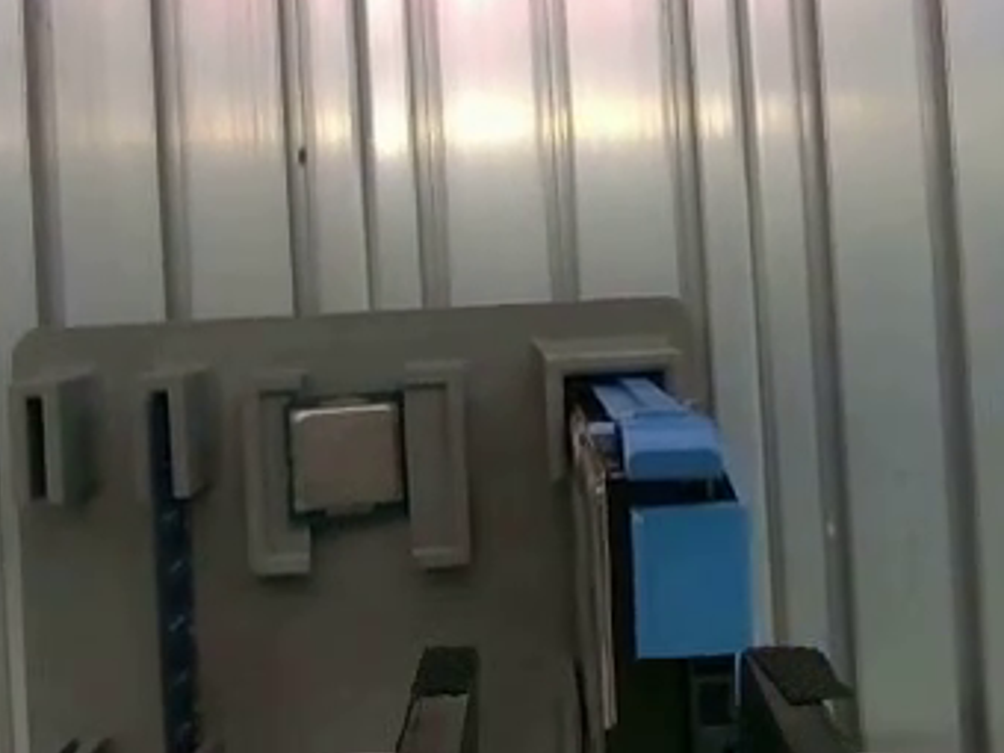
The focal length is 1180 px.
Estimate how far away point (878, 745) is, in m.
0.363
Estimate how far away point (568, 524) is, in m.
0.352
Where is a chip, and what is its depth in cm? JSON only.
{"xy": [346, 459], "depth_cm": 34.5}
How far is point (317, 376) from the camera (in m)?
0.352
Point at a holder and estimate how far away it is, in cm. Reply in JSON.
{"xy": [344, 710], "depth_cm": 35.1}
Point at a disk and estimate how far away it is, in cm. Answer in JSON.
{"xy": [665, 533], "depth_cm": 20.4}
